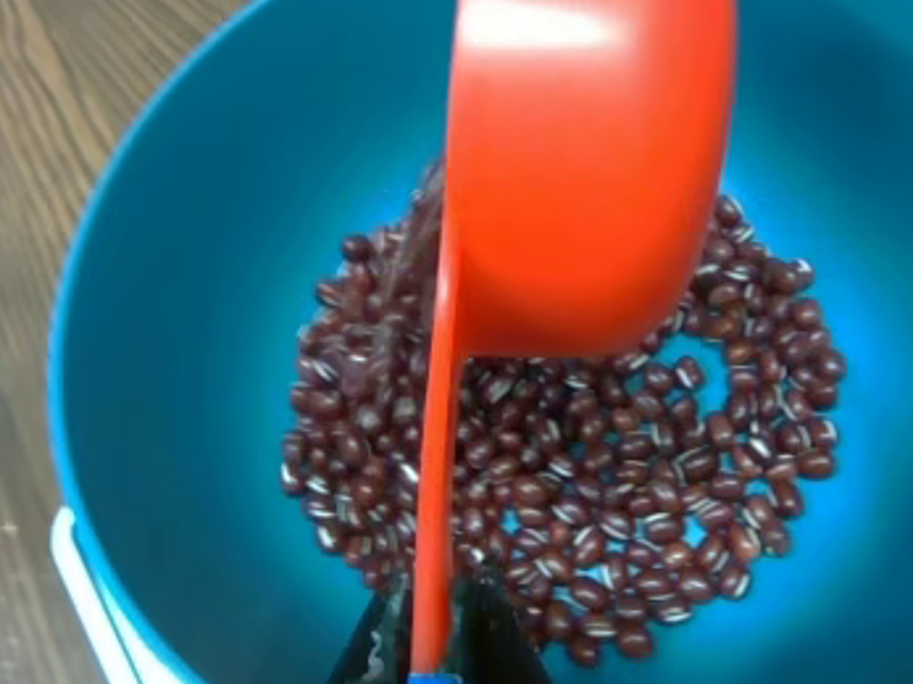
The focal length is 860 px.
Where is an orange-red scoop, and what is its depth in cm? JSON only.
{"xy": [593, 53], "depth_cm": 8.5}
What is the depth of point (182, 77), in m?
0.170
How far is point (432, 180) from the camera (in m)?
0.216
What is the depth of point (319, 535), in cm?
17.9
